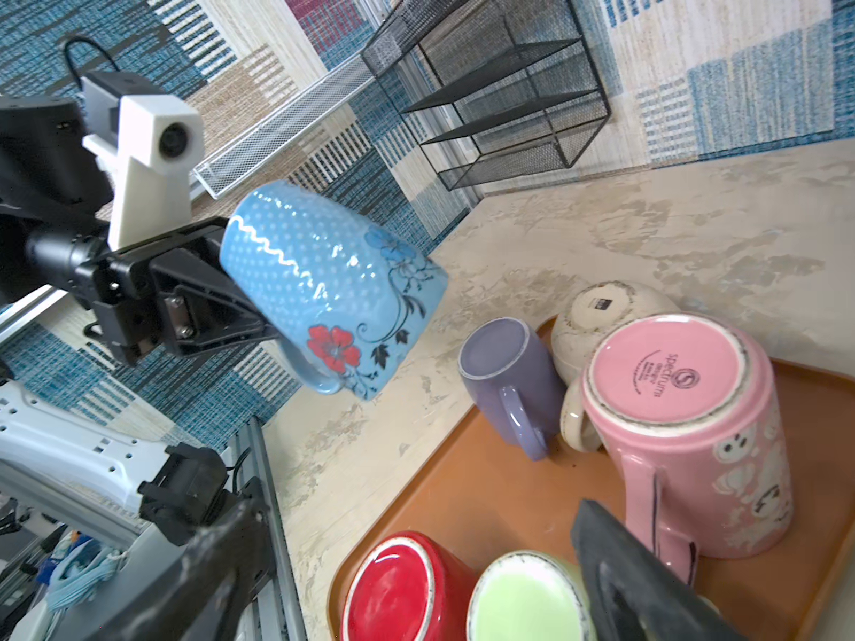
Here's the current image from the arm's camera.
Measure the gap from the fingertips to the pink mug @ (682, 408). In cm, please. Measured at the fingertips, my distance to the pink mug @ (682, 408) is 14.9 cm.
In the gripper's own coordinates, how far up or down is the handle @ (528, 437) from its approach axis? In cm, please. For the arm to point straight at the handle @ (528, 437), its up/down shift in the end effector's frame is 12.3 cm down.
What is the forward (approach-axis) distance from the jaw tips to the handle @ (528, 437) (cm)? Along where the gripper points, the separation between its tips and the handle @ (528, 437) is 15.4 cm.
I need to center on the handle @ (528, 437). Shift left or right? To line up with the handle @ (528, 437), the gripper must shift right.
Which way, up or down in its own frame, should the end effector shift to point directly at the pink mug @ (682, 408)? To aim directly at the pink mug @ (682, 408), the end effector must shift, in its own frame, down.
